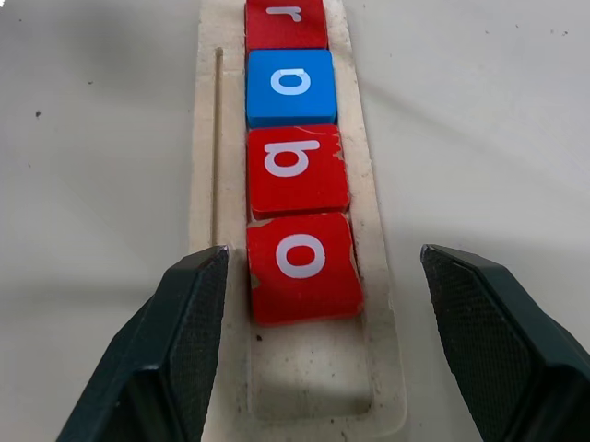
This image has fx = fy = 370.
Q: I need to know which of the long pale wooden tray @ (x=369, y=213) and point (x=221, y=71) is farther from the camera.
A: point (x=221, y=71)
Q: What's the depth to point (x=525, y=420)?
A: around 2.5 in
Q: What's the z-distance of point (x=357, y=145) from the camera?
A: around 5.1 in
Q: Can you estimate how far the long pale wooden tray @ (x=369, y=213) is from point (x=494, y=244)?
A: around 1.7 in
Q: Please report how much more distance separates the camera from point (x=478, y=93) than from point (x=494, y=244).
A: around 1.0 in
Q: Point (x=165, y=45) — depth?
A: around 6.0 in
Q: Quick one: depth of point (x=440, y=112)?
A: around 5.5 in
